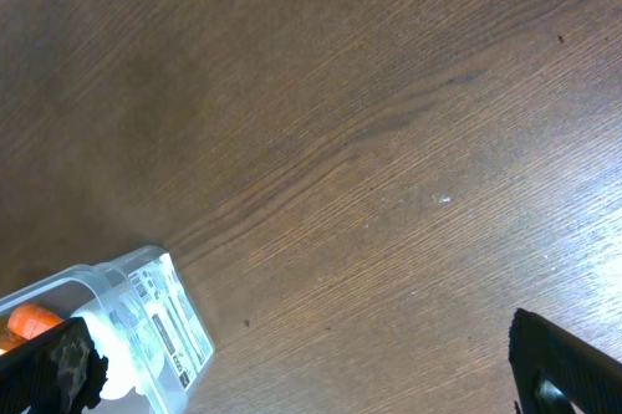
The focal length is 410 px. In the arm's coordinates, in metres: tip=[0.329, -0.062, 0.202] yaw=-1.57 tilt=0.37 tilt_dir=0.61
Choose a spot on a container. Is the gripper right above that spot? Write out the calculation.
Container: pixel (132, 285)
Going straight down, the gripper lands at: (347, 203)
Gap right in the image ≈ -0.140 m
Gap up in the image ≈ -0.053 m
Image right, in the arm's axes = (cos(yaw), sin(yaw)) = (cos(-1.57), sin(-1.57)) = (0.001, -1.000)
Image up, in the arm's axes = (-sin(yaw), cos(yaw)) = (1.000, 0.001)
Move = gap right × image right + gap up × image up = -0.140 × (0.001, -1.000) + (-0.053) × (1.000, 0.001) = (-0.053, 0.140) m
Target = tip + move = (0.329, -0.062) + (-0.053, 0.140) = (0.276, 0.078) m
Distance to move = √((-0.053)² + 0.140²) = 0.150 m
Lined up (within 0.02 m)? 0.150 ≥ 0.02, so no
